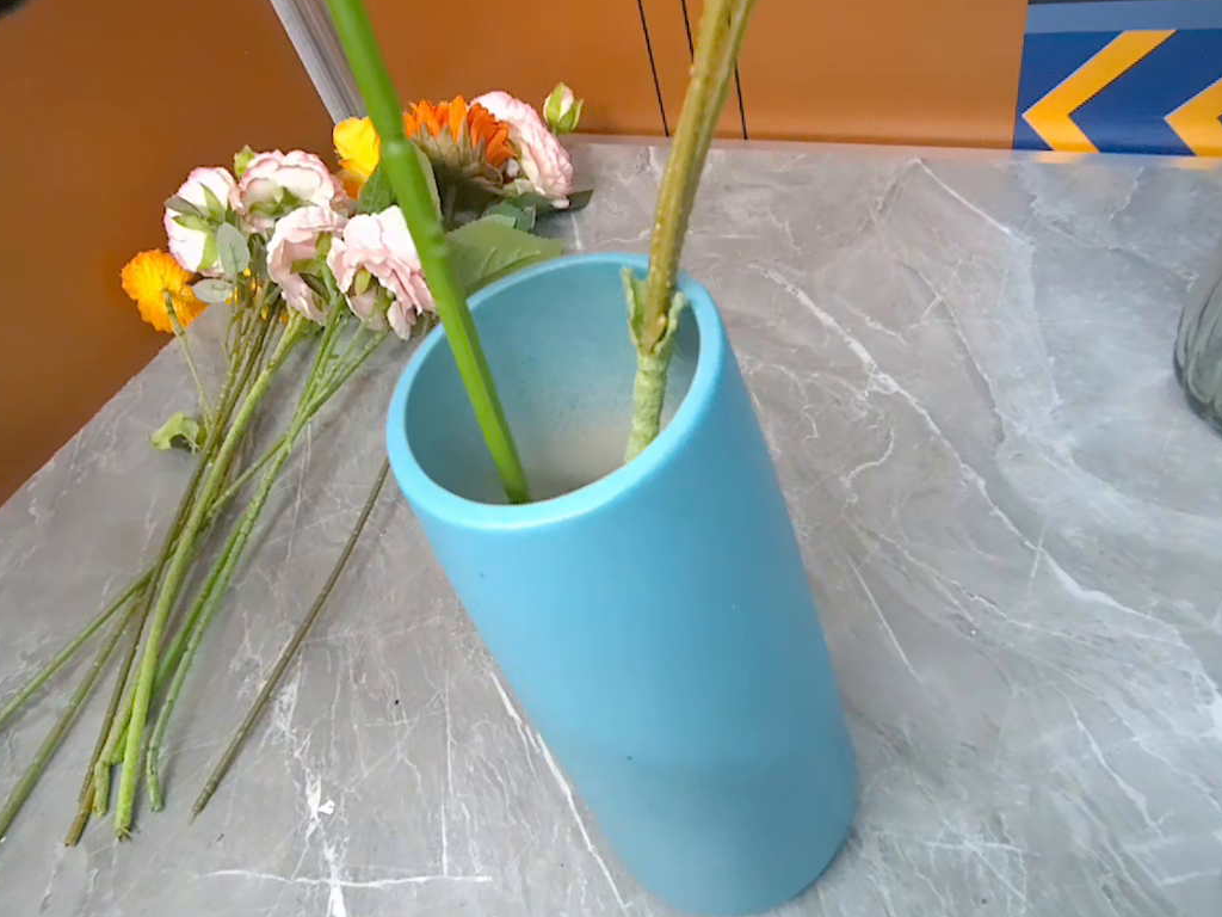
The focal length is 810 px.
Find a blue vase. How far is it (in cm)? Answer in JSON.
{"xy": [630, 588], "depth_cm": 15.3}
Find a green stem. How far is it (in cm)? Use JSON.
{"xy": [455, 328], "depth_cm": 15.7}
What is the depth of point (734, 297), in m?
0.51
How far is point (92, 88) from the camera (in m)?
0.63
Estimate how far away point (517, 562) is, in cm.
14.6
